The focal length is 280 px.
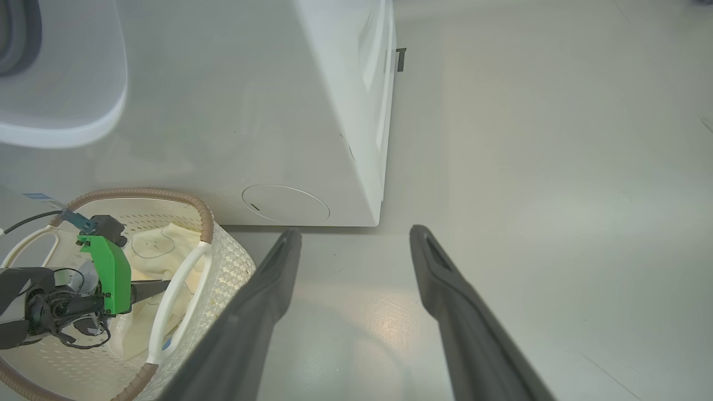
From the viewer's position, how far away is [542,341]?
0.300 meters

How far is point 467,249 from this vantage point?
0.370m

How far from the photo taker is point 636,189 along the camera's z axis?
1.170 ft

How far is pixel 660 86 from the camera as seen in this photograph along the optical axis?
427mm

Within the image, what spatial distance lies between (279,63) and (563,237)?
1.249 ft

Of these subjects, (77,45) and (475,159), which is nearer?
(77,45)

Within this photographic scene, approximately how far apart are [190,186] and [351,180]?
205 millimetres

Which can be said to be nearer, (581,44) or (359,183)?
(359,183)

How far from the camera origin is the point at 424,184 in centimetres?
43.7

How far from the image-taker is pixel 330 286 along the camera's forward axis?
38.8 cm

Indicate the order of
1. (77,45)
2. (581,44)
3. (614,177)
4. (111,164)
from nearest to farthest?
(77,45)
(111,164)
(614,177)
(581,44)

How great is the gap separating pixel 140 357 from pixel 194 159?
30.4 cm

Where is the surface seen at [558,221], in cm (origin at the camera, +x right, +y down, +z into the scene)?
(26.8, 0.0, 36.1)

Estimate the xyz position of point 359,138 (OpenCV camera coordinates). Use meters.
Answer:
(0.002, -0.081, 0.270)

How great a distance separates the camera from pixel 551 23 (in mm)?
564

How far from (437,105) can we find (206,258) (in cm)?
46.4

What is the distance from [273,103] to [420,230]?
0.165 m

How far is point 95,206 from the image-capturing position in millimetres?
381

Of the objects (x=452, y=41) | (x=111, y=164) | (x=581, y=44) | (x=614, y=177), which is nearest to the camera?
(x=111, y=164)

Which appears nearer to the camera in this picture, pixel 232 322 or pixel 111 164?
pixel 232 322

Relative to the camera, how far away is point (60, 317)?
0.897 ft

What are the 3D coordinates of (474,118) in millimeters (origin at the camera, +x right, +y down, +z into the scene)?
(207, -181, 482)

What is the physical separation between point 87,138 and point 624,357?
0.603 m
